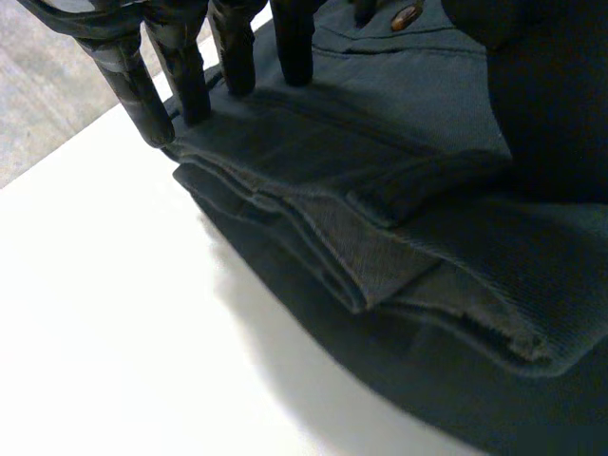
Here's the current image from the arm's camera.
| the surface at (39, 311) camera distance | 0.240m |
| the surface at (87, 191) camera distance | 0.361m |
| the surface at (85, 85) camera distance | 0.581m |
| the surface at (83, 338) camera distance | 0.202m |
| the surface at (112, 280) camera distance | 0.229m |
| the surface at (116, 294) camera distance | 0.217m |
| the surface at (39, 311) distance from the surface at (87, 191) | 0.156m |
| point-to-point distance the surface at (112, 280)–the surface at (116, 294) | 0.016m |
